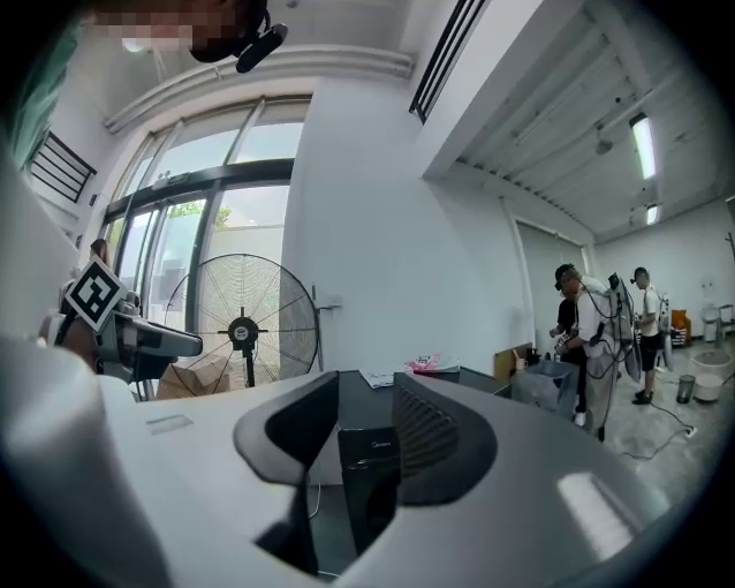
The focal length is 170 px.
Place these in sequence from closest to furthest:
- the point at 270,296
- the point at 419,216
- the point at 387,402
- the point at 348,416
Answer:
the point at 348,416
the point at 387,402
the point at 270,296
the point at 419,216

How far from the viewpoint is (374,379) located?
65.5 cm

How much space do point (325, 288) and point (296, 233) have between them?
0.454 metres

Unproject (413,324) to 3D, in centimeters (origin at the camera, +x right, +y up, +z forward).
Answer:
(31.9, -21.5, 119.6)

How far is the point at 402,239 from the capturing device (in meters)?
1.272

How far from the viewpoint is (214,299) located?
27.73 inches

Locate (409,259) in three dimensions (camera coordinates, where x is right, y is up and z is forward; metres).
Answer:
(0.313, 0.252, 1.259)

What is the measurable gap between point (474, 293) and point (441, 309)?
0.361 m

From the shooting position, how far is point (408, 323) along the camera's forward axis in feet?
3.911

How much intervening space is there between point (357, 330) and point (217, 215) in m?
1.782

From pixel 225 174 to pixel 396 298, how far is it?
2.118 meters

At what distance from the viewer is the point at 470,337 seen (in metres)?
1.272

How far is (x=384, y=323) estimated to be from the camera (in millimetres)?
1163

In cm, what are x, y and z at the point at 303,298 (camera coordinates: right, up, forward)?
(-37.6, -2.5, 98.8)

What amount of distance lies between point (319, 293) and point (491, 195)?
2.104 meters

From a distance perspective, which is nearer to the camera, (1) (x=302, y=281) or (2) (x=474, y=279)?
(1) (x=302, y=281)

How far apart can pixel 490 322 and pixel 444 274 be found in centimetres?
61.0

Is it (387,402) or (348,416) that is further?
(387,402)

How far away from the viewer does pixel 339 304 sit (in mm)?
1125

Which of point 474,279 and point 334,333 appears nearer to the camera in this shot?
point 334,333

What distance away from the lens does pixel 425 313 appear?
1.225 metres

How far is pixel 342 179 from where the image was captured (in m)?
1.259

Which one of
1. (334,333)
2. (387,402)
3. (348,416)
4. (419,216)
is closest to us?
(348,416)
